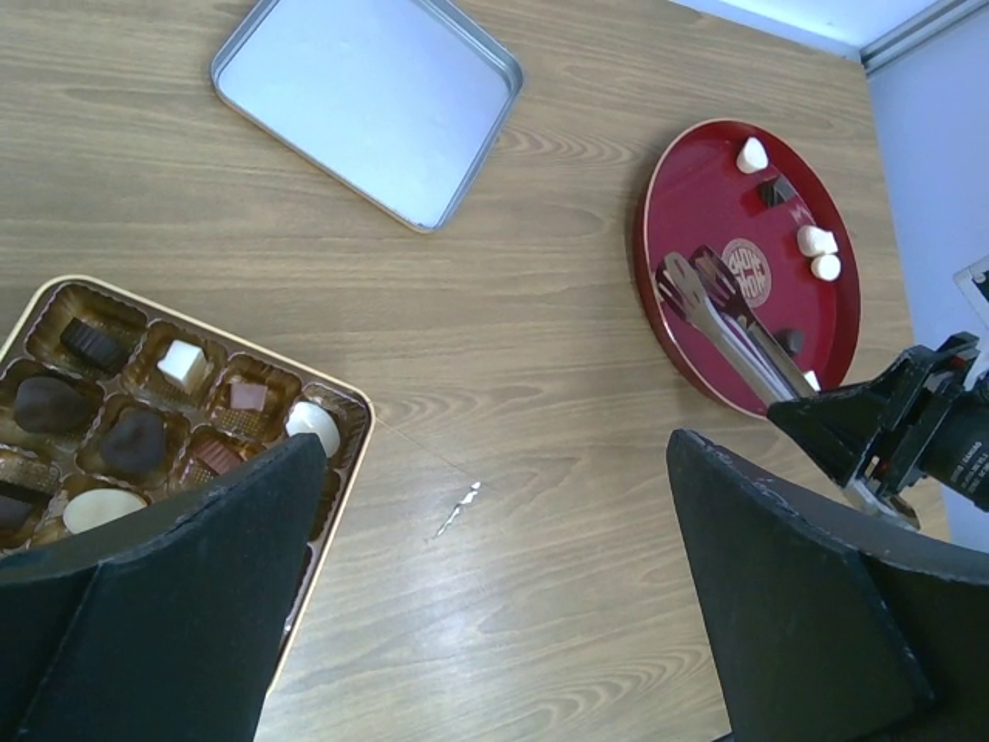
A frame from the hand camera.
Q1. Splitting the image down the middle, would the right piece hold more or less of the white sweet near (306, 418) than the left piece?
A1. less

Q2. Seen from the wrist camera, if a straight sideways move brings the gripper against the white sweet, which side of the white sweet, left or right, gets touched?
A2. right

